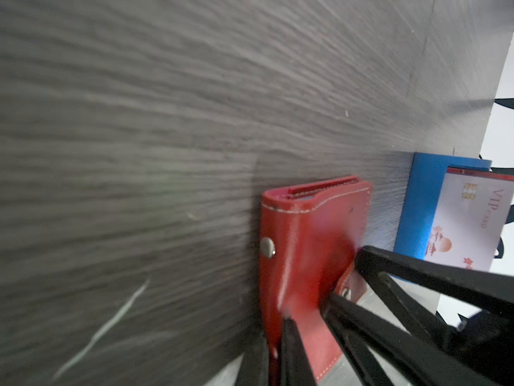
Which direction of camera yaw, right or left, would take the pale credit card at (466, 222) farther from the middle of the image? left
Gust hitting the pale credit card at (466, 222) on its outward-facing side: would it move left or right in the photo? left
